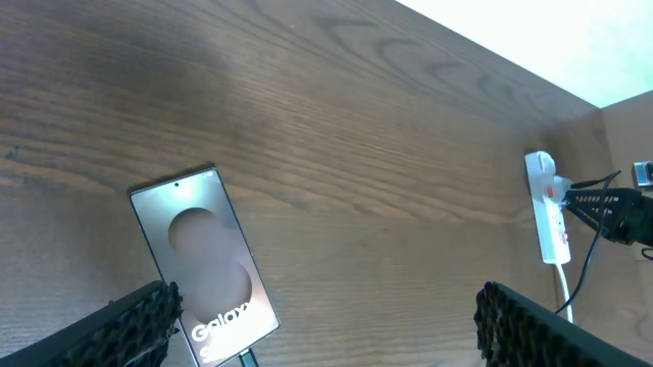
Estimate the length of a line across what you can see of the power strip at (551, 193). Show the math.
Real size ≈ 20.2 cm
Opposite edges: (544, 152), (563, 263)
Size in pixels = √((563 - 544)² + (263 - 152)²) = 113 px
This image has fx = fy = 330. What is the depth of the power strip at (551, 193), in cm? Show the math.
Distance from the camera = focal length · real size / size in pixels = 330 · 20.2 / 113 = 59.0 cm
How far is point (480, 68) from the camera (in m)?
0.62
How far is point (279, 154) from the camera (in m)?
0.36
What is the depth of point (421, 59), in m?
0.53
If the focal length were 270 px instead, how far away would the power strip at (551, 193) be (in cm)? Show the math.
Distance from the camera = focal length · real size / size in pixels = 270 · 20.2 / 113 = 48.3 cm
